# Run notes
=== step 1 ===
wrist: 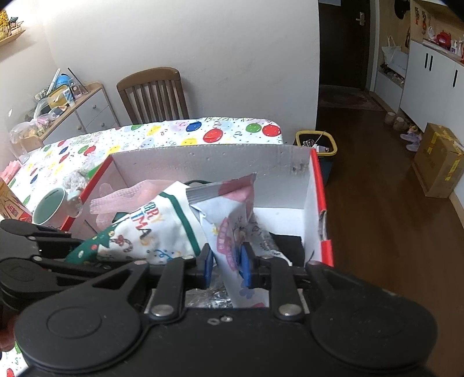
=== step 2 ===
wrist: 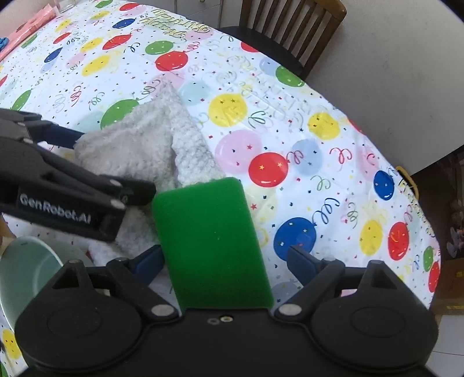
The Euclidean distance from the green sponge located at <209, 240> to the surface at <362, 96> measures 95.2 centimetres.
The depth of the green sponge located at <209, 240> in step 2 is 14.3 centimetres.
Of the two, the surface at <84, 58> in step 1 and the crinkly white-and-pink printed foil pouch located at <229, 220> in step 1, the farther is the surface at <84, 58> in step 1.
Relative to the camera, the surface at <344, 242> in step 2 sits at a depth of 19.0 centimetres.
